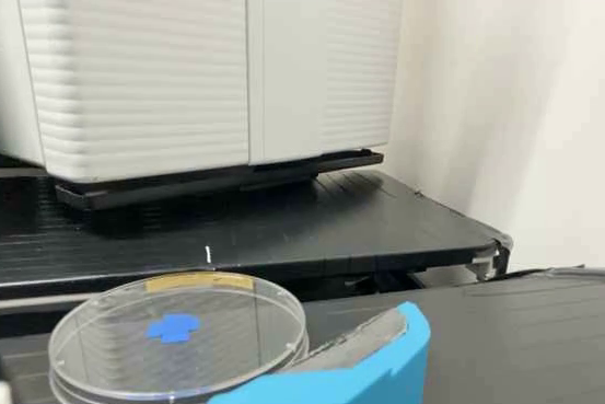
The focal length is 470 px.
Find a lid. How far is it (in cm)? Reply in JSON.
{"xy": [159, 344], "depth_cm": 17.5}
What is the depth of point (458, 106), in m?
0.441
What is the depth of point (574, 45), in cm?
32.4
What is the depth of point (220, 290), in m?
0.214
